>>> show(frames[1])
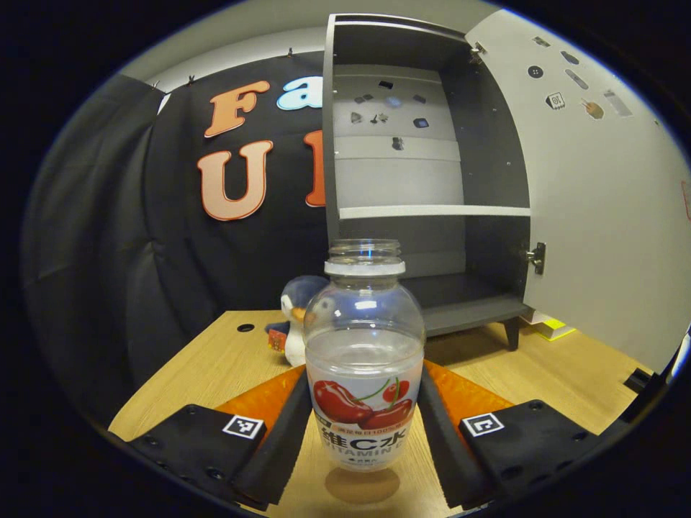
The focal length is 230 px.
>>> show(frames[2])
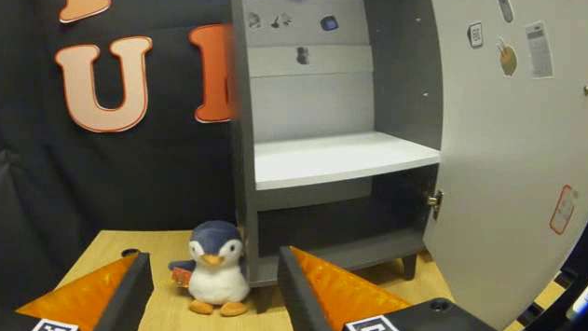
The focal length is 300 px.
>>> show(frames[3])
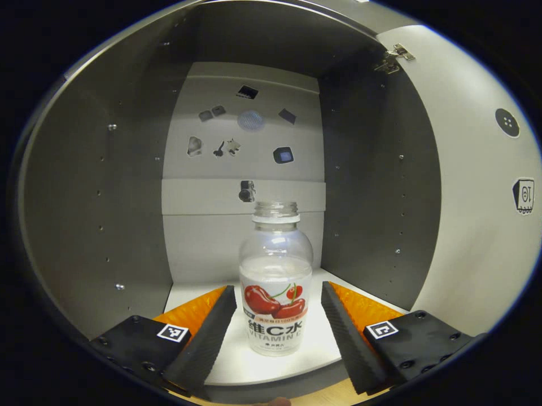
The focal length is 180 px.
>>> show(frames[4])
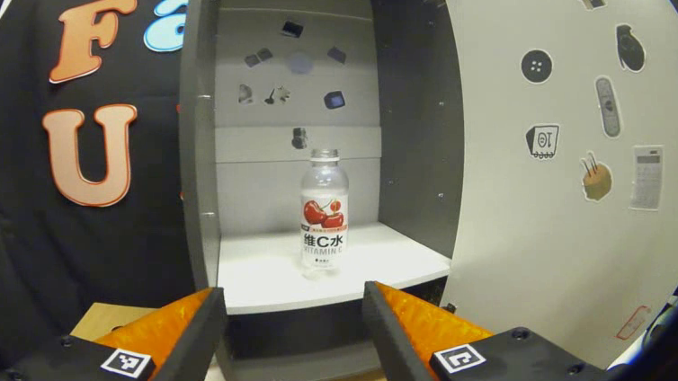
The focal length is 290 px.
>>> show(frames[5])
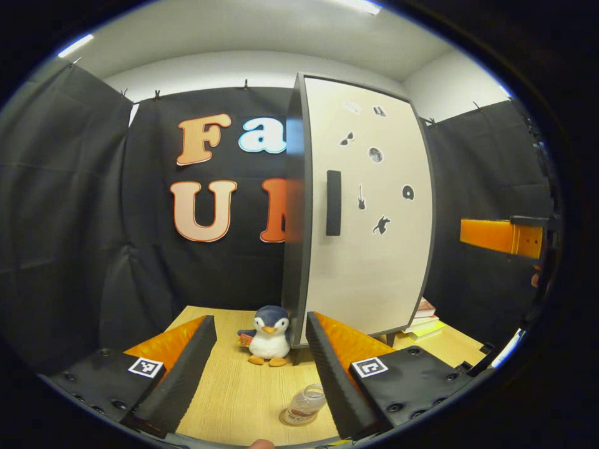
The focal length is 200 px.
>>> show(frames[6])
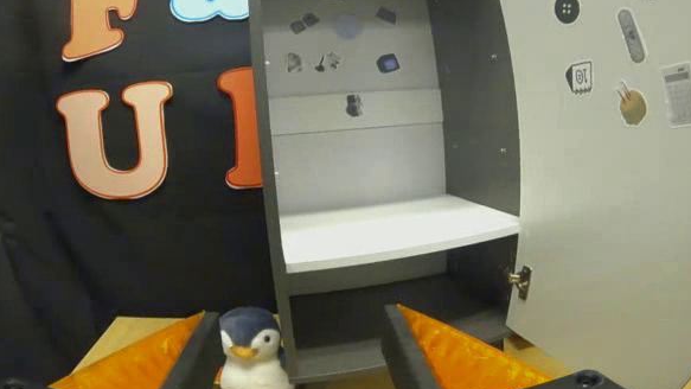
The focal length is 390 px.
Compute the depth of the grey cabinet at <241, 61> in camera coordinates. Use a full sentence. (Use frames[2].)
Measured from the camera, the grey cabinet at <241, 61> is 0.388 meters away.

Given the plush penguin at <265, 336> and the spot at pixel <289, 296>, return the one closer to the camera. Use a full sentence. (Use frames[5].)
The nearer to the camera, of the plush penguin at <265, 336> and the spot at pixel <289, 296>, is the plush penguin at <265, 336>.

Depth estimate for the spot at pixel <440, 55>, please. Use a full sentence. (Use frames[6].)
From where the picture was taken, the spot at pixel <440, 55> is about 0.764 meters away.

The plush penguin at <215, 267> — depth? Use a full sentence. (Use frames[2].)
The camera depth at the plush penguin at <215, 267> is 0.559 meters.

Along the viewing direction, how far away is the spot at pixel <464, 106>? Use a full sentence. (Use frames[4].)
Looking through the camera, the spot at pixel <464, 106> is about 0.392 meters away.

